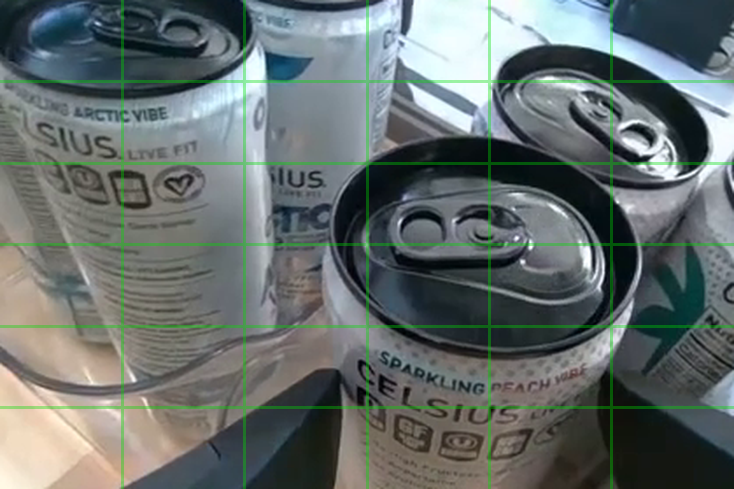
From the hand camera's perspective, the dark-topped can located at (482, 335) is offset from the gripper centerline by 0.7in up.
